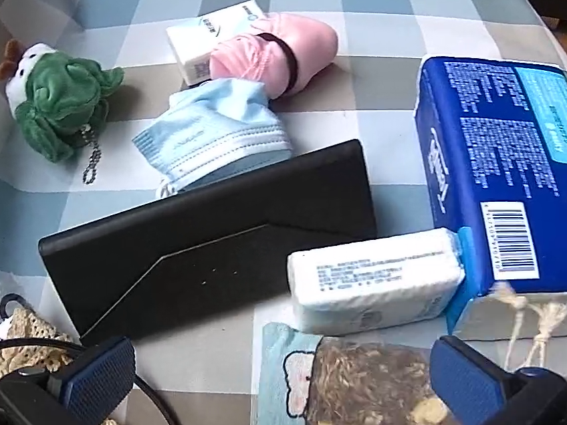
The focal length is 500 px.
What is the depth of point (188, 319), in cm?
23.6
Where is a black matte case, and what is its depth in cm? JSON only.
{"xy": [182, 258], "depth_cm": 22.4}
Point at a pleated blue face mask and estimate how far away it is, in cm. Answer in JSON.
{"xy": [219, 129], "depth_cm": 25.8}
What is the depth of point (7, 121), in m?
0.30
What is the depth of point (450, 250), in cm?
20.4
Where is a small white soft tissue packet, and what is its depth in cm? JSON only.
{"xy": [394, 280], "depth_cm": 19.9}
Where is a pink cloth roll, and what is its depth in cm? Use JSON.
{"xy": [245, 57], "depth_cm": 29.1}
